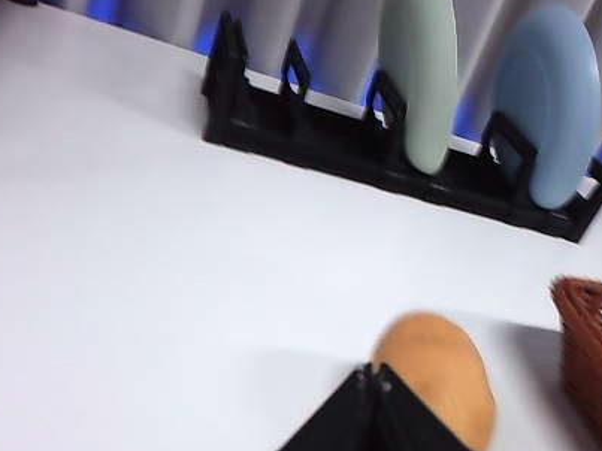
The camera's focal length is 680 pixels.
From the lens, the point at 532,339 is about 49.1 cm away.
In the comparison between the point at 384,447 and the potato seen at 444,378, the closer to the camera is the point at 384,447.
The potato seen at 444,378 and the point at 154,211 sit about 24.3 cm from each other.
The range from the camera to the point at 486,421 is 30.2 cm.
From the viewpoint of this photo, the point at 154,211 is 46.5 cm away.
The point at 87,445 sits 29.6 cm from the camera.
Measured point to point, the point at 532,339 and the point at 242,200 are 24.2 cm apart.
